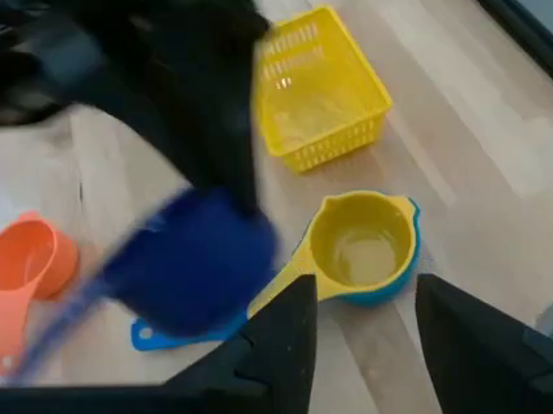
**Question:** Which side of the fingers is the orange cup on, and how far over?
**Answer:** To line the gripper up with the orange cup, it needs to move 0.294 m to the left.

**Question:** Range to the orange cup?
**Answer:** The distance from the camera to the orange cup is 0.396 m.

